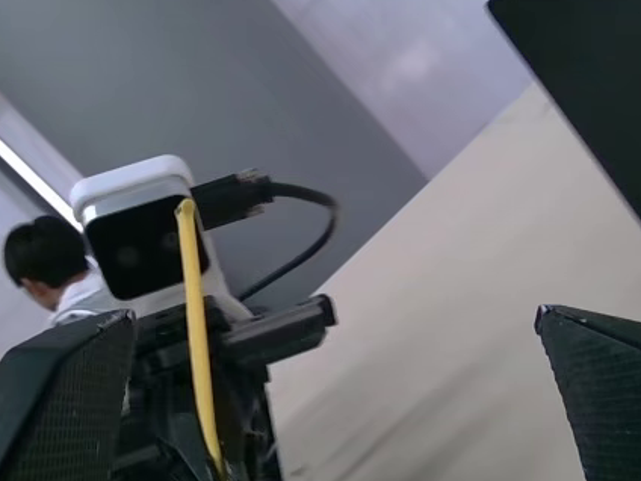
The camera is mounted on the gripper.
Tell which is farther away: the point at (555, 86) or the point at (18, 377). the point at (555, 86)
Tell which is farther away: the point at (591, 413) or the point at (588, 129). the point at (588, 129)
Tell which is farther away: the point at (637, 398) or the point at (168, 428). the point at (168, 428)
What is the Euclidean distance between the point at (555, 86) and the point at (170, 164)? 14.1 cm
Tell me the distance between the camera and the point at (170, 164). 22.0 cm
